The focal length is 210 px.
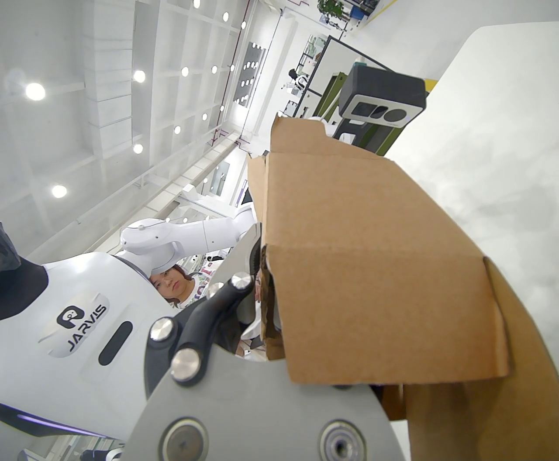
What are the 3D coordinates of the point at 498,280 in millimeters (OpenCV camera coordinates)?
(72, 19, 61)

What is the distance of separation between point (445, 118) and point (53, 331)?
0.730 metres

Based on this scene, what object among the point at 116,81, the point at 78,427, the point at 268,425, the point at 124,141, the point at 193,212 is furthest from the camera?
the point at 193,212

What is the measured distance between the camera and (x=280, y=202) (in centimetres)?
8.4

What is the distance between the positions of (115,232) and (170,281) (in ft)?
16.047

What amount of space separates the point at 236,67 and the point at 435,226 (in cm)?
804.0

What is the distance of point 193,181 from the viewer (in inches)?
239.40

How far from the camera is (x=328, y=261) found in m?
0.064

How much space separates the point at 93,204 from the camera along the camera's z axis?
13.684 ft

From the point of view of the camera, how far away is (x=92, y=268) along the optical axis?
369 mm

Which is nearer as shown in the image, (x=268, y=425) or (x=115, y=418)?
(x=268, y=425)

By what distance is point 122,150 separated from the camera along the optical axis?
435.9cm

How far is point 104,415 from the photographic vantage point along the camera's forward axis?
0.900ft

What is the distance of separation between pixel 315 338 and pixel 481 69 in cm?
52.5

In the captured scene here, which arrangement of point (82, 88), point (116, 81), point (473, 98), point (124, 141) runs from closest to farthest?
1. point (473, 98)
2. point (82, 88)
3. point (116, 81)
4. point (124, 141)

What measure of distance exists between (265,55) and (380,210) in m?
7.665

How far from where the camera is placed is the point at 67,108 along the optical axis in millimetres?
3242

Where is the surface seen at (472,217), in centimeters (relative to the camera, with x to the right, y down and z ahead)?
(26.2, -0.4, 26.3)

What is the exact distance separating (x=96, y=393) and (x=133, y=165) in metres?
5.660

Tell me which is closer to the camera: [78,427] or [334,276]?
[334,276]

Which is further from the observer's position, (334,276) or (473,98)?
(473,98)

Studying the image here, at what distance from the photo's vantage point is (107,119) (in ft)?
12.680

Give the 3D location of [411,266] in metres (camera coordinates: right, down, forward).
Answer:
(0.043, 0.015, 0.065)
